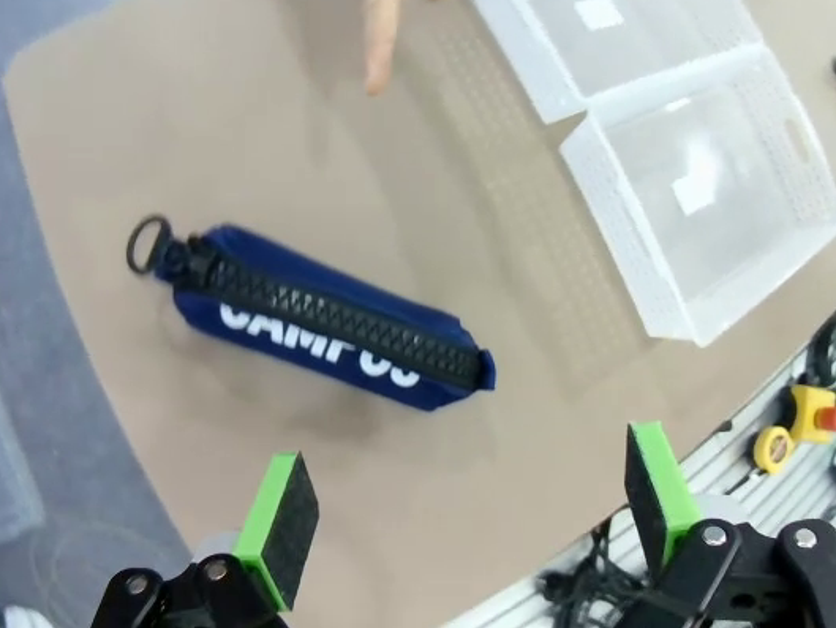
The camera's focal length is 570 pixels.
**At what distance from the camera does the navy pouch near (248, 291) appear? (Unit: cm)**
31.6 cm

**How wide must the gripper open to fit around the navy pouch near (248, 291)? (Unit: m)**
0.074 m

